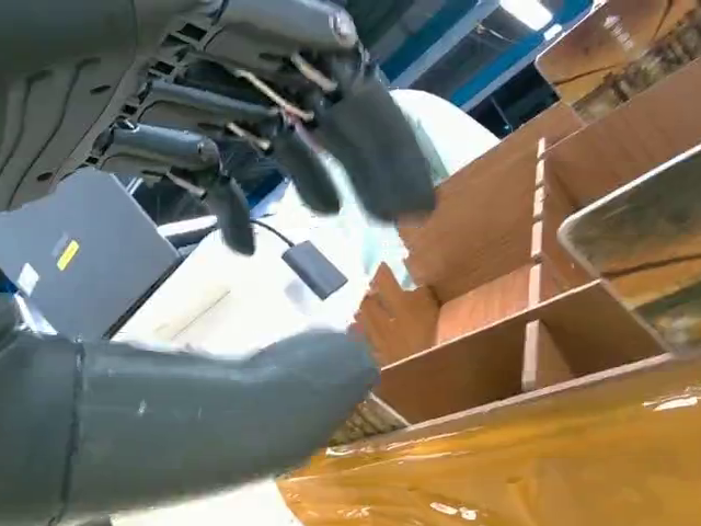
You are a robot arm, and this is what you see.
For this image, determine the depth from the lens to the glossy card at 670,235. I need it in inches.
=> Approximately 2.9in
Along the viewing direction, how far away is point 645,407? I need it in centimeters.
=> Approximately 8.8cm
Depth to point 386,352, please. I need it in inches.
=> Approximately 8.7in
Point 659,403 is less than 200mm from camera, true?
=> Yes
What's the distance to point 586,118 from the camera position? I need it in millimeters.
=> Approximately 187mm
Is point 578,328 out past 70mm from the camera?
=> Yes
